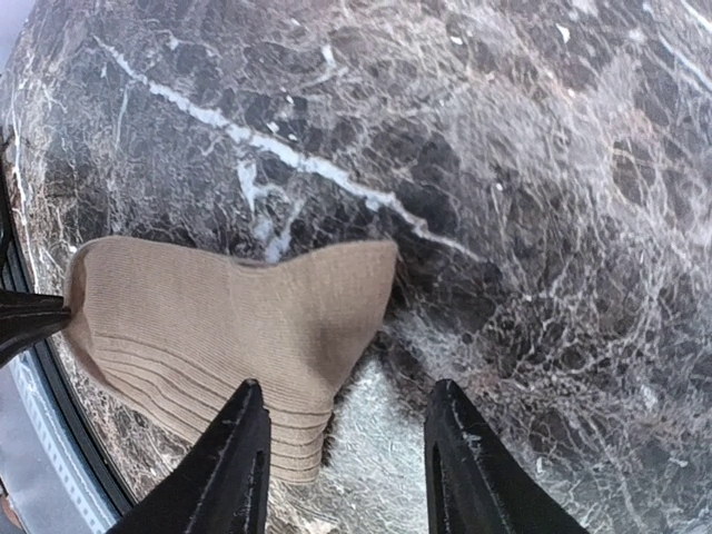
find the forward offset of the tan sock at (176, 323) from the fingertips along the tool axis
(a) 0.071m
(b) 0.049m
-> (b) 0.049m
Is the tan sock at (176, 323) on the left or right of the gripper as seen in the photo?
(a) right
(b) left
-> (b) left
